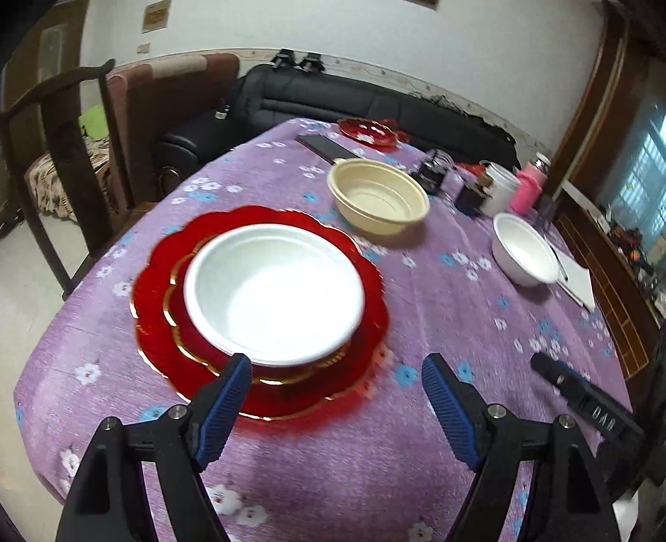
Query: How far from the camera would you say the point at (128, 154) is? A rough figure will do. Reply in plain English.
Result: About 87 centimeters.
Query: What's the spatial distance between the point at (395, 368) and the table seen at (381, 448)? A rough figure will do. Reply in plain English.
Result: approx 7 centimeters
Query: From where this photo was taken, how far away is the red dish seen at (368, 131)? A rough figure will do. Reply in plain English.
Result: About 67 centimeters from the camera.
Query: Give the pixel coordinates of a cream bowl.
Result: (379, 200)
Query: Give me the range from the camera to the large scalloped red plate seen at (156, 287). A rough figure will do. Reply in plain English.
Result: Somewhere near 18 centimeters.
